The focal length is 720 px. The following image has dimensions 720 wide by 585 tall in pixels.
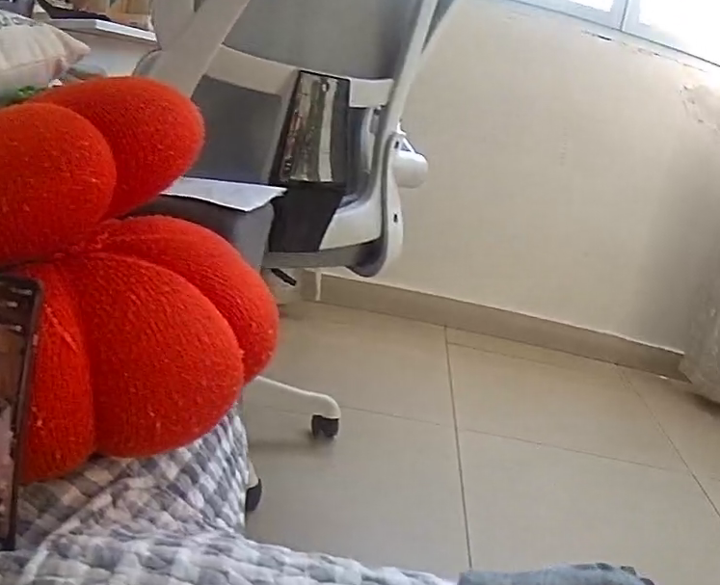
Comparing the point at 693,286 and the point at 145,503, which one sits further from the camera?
the point at 693,286

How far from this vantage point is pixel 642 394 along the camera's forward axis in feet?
6.621

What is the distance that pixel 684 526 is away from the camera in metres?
1.320

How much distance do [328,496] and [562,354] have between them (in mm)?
1237

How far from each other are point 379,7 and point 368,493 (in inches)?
32.01

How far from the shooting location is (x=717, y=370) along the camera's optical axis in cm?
201.0

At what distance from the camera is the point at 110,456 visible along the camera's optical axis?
1.497 ft

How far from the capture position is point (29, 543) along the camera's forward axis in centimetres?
38.3

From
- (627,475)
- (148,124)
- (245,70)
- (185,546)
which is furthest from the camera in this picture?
(627,475)

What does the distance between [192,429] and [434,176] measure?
182.7cm

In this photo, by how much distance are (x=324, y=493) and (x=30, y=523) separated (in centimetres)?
85.6

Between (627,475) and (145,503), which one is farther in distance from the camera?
(627,475)

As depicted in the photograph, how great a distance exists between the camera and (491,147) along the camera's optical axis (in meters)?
2.169

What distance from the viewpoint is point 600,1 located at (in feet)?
6.692

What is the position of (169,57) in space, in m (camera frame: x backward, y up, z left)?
(-0.905, 0.322, 0.252)

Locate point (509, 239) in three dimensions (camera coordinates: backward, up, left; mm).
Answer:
(-2230, 174, -460)

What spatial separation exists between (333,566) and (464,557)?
0.770 metres

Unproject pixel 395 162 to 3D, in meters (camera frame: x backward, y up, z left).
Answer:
(-1.182, 0.217, -0.055)

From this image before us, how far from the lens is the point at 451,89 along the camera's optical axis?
213.9cm

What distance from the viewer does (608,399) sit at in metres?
1.943

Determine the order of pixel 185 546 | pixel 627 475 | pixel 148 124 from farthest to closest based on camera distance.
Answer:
pixel 627 475 → pixel 148 124 → pixel 185 546

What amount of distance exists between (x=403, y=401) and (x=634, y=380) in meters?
0.895

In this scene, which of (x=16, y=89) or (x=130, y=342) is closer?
(x=130, y=342)
